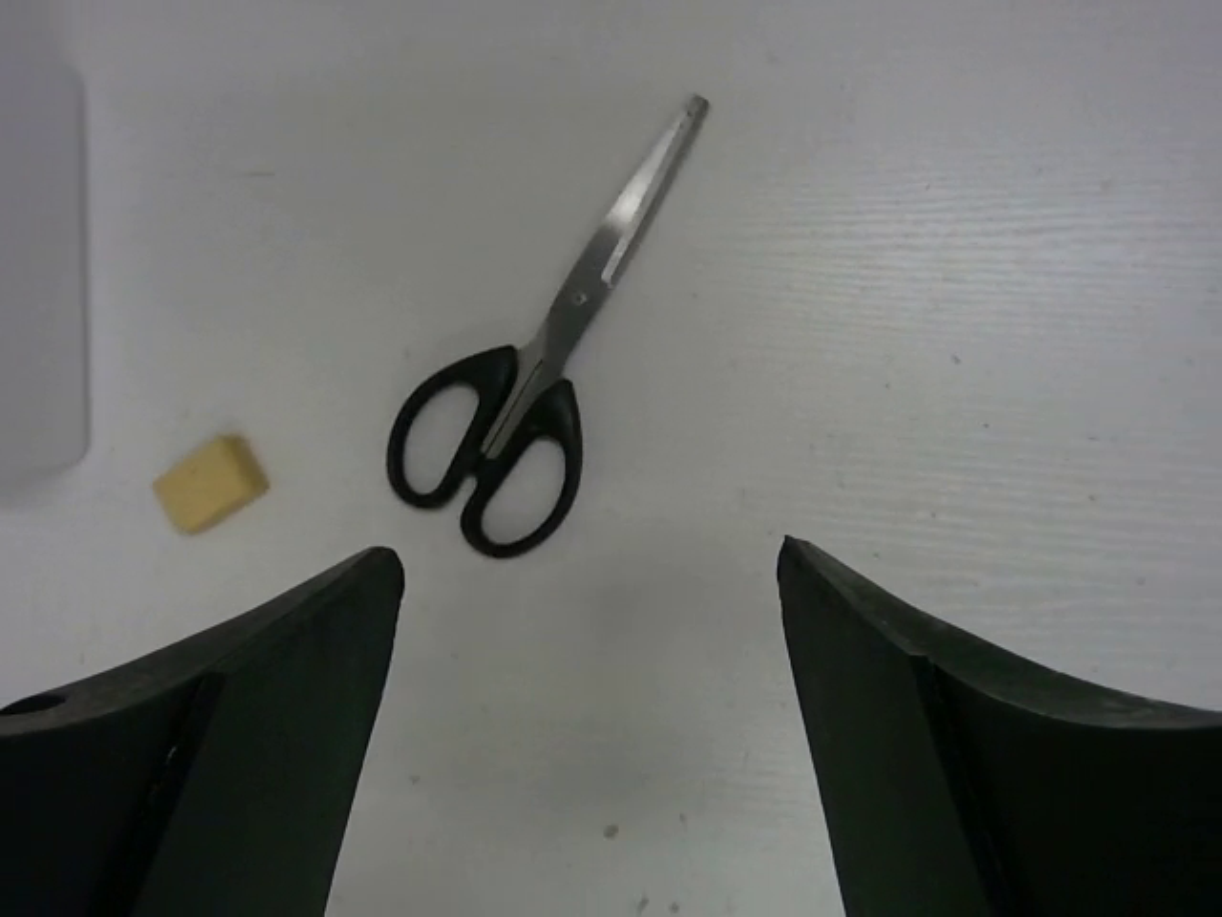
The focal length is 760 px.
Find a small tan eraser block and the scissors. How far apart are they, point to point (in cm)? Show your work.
Small tan eraser block: at (218, 478), depth ≈ 25.4 cm
Scissors: at (527, 402), depth ≈ 24.2 cm
Gap in the image plane ≈ 10.9 cm
Depth gap = 25.4 − 24.2 = 1.2 cm
Total distance = √(gap in the image plane² + depth gap²) = √(10.9² + 1.2²) = 11.0 cm
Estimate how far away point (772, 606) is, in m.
0.238
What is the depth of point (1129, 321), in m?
0.216
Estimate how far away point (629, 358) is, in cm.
24.0
